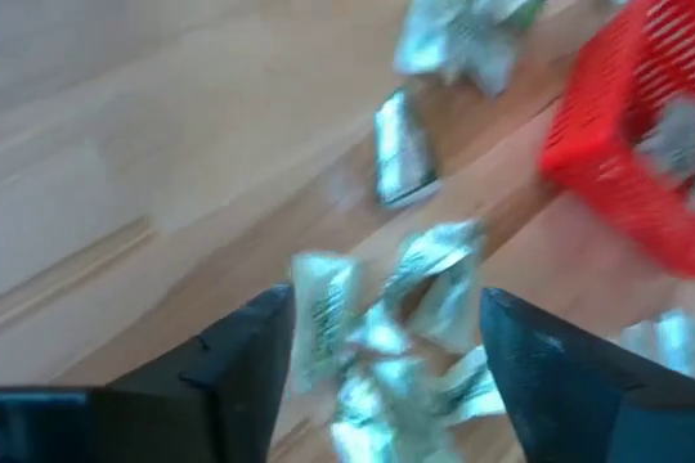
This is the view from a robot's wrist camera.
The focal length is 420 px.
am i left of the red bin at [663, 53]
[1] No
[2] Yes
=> 2
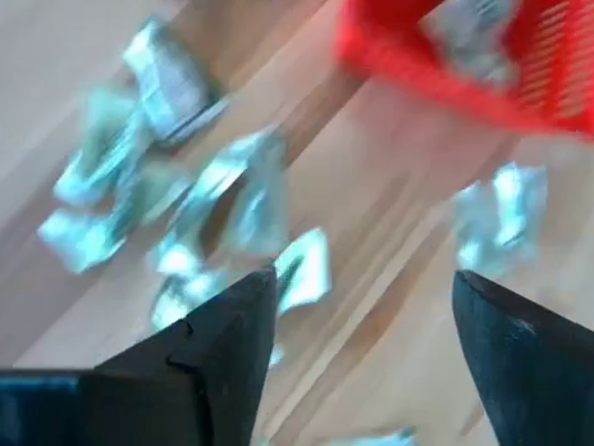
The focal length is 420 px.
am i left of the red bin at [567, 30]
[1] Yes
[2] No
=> 1
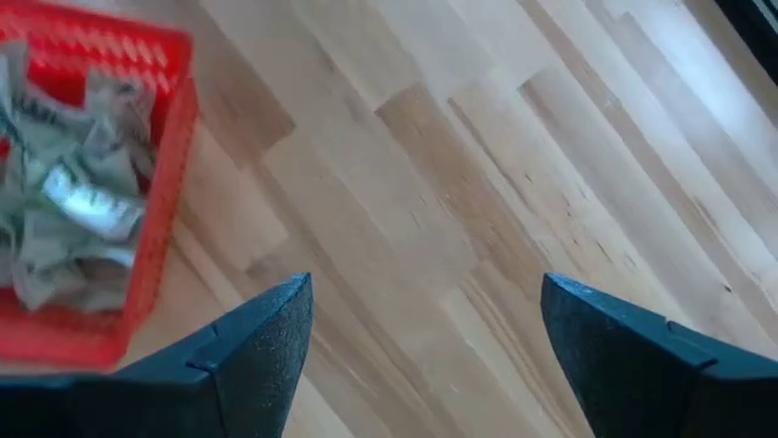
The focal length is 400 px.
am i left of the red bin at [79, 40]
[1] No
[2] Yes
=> 1
